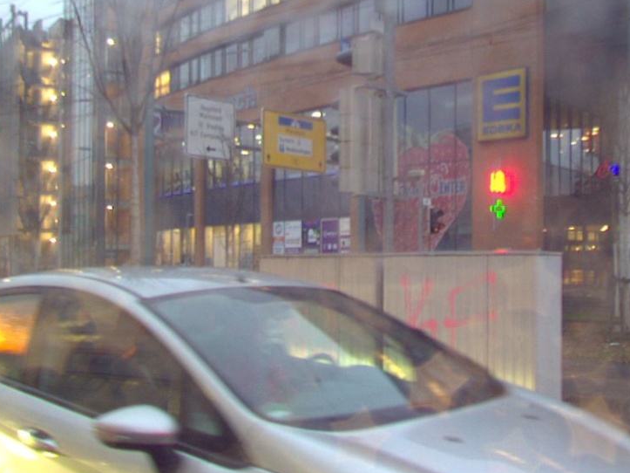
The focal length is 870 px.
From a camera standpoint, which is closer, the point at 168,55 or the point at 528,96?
the point at 168,55

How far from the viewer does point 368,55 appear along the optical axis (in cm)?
930

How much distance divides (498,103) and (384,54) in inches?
1254

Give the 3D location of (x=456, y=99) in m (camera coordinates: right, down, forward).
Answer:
(6.80, -6.39, 42.38)

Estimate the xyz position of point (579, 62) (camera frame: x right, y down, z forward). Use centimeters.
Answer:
(1233, -786, 4108)

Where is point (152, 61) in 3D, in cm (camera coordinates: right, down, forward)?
(-164, -170, 872)

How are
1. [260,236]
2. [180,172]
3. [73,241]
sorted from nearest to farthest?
[260,236], [180,172], [73,241]

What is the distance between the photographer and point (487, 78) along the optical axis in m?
40.4

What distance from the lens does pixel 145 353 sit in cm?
494

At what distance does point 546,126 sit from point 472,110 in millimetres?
4688

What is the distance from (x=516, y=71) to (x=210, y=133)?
1597 cm

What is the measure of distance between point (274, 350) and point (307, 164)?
30.4 metres

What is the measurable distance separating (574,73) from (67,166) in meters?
42.7

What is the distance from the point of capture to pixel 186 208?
59.6 meters

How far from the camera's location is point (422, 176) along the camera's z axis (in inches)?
362

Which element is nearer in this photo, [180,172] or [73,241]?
[180,172]

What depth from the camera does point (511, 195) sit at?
131 feet

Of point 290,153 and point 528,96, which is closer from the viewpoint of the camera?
point 290,153

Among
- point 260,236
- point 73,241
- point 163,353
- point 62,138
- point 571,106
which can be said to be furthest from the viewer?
point 62,138

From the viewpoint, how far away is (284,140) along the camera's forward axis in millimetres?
33429

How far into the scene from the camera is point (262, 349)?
4.19 m

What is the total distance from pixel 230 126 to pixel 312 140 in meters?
4.42

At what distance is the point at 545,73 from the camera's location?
42564mm
